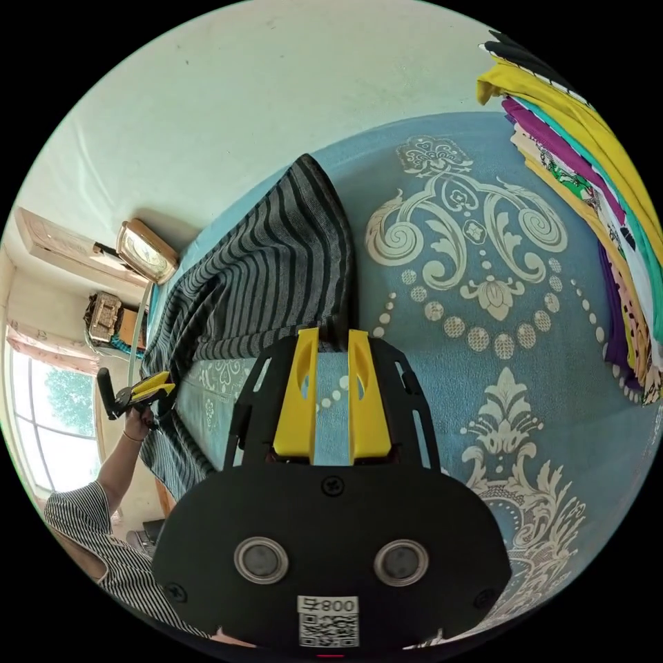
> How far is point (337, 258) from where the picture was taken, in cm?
It's roughly 23 cm from the lens.
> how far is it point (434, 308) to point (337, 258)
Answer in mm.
I get 129 mm.
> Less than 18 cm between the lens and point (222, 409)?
No
